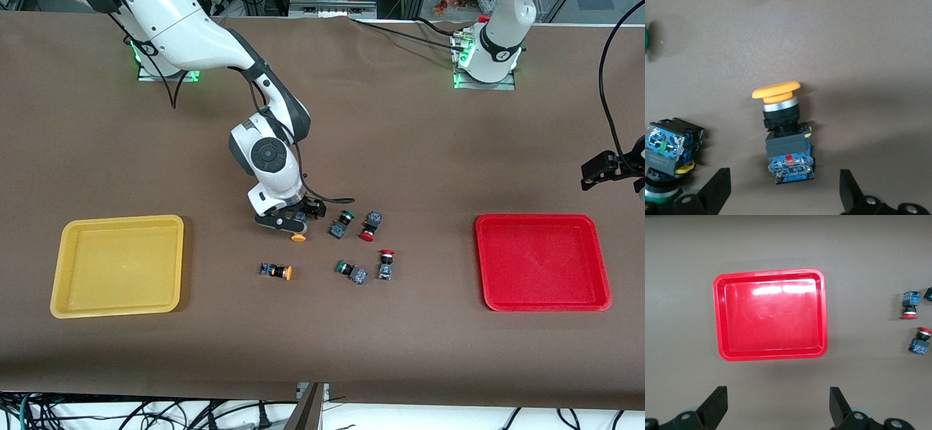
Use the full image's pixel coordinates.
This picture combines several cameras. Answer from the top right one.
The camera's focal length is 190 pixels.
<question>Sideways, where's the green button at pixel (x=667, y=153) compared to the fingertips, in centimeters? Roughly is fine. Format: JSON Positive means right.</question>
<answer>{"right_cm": -10}</answer>
